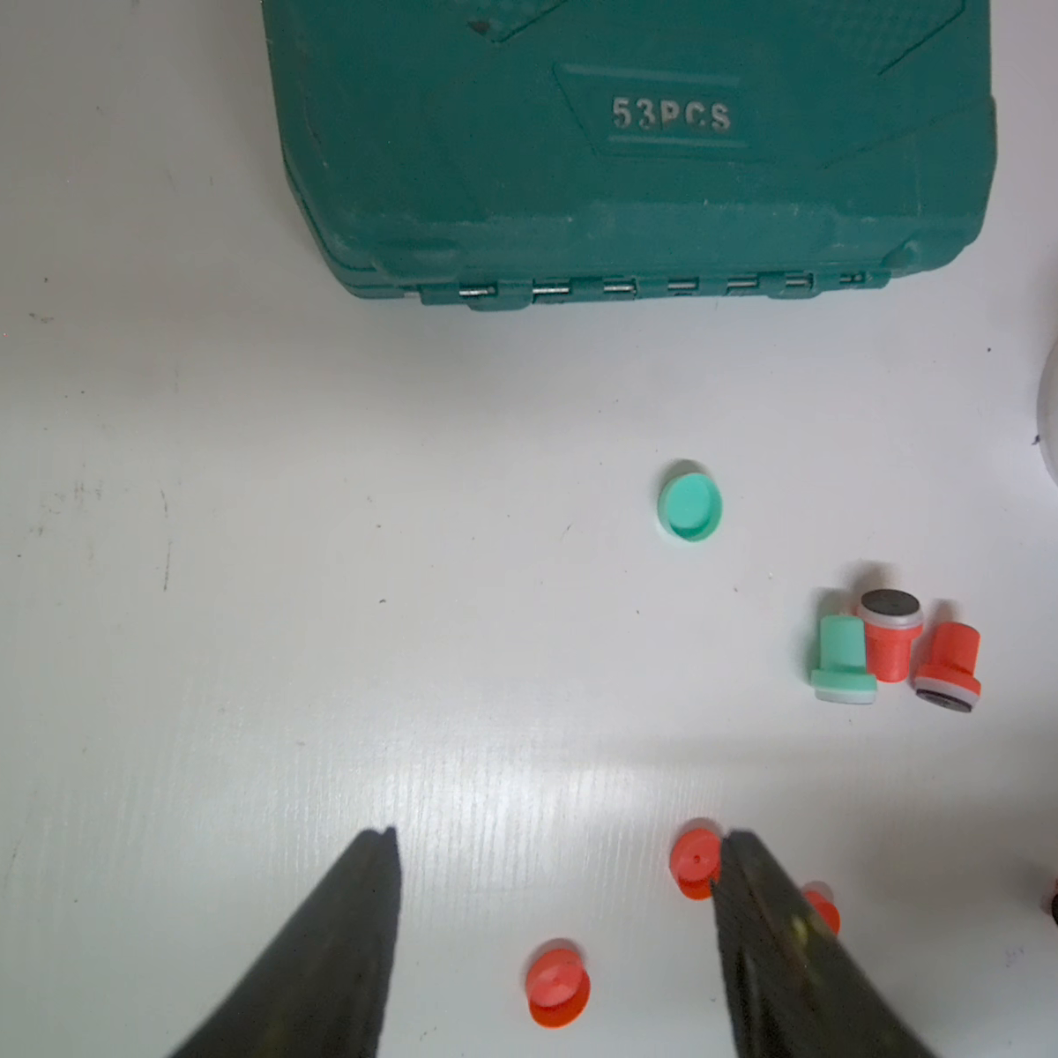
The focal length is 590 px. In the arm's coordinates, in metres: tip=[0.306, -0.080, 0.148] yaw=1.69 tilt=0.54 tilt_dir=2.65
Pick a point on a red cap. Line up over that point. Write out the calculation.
Red cap: at (694, 861)
Where the gripper would land: (444, 657)
Gap right in the picture ≈ 0.108 m
Gap up in the picture ≈ -0.093 m
Picture right, in the arm's axes = (cos(yaw), sin(yaw)) = (cos(1.69), sin(1.69)) = (-0.119, 0.993)
Picture up, in the arm's axes = (-sin(yaw), cos(yaw)) = (-0.993, -0.119)
Move = gap right × picture right + gap up × picture up = 0.108 × (-0.119, 0.993) + (-0.093) × (-0.993, -0.119) = (0.079, 0.118) m
Goal = tip + move = (0.306, -0.080) + (0.079, 0.118) = (0.385, 0.038) m
Distance to move = √(0.079² + 0.118²) = 0.142 m
Already lined up (within 0.02 m)? 0.142 ≥ 0.02, so no
